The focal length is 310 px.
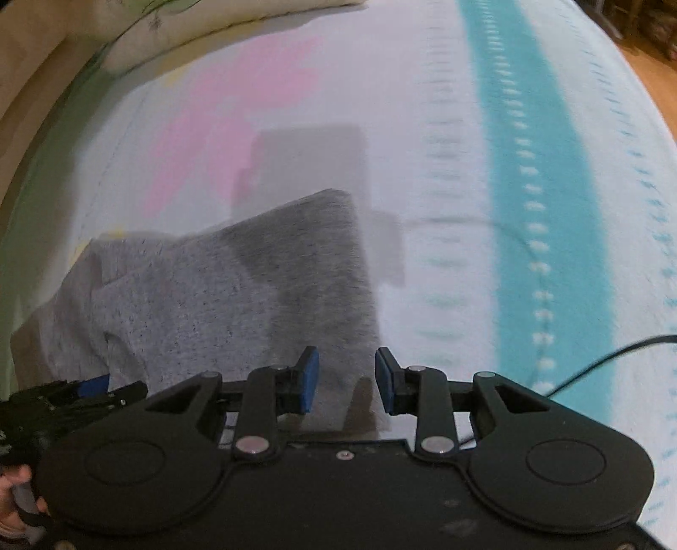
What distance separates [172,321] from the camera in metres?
0.197

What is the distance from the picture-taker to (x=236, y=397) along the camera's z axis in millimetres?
86

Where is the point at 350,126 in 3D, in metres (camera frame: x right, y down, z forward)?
(0.000, -0.156, 0.265)

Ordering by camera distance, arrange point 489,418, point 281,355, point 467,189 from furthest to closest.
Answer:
point 467,189 → point 281,355 → point 489,418

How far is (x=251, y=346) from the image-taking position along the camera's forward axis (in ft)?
0.618

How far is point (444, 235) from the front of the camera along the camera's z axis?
0.725 ft

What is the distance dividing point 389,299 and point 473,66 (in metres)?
0.284

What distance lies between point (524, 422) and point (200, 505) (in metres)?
0.070

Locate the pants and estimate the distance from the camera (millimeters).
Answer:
(237,305), 192 millimeters

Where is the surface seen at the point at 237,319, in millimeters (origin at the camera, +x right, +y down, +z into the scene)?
(-71, 17, 191)

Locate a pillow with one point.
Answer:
[177,25]

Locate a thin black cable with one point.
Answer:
(600, 363)

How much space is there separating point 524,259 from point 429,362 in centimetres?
10.4

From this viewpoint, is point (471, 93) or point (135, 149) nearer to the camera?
point (471, 93)

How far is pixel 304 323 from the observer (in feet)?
0.595

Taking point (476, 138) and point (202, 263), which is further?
point (476, 138)

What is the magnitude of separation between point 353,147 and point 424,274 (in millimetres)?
132

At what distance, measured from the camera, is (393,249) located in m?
0.225

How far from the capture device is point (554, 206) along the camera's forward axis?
21.2 centimetres

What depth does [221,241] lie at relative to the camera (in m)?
0.196
